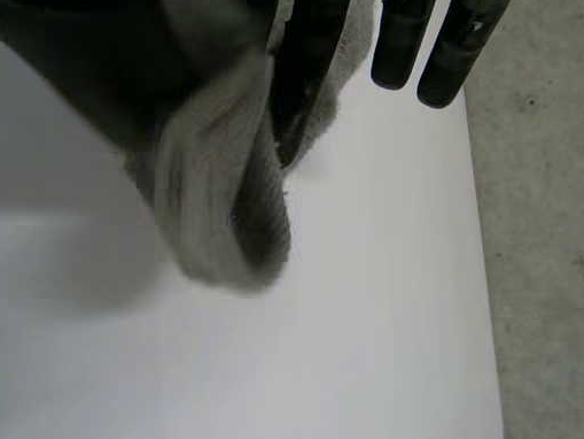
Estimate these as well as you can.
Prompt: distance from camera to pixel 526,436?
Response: 59.5 cm

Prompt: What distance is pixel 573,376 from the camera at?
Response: 56.6 cm

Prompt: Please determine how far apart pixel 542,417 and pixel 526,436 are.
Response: 3.3 cm

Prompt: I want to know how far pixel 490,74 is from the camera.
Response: 60.2 cm

